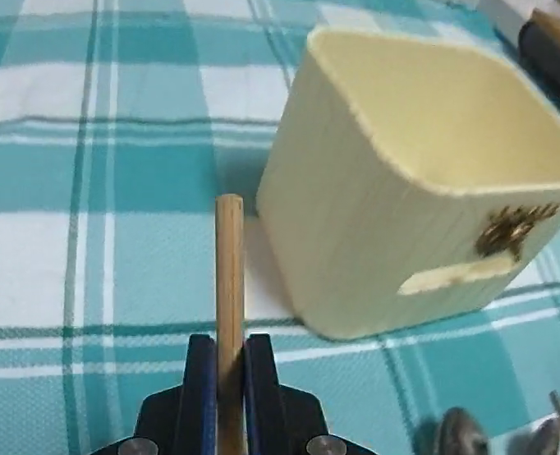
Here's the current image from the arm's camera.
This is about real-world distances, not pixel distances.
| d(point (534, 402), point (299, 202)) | 20 cm |
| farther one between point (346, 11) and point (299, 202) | Point (346, 11) |
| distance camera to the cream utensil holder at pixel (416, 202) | 20 cm |
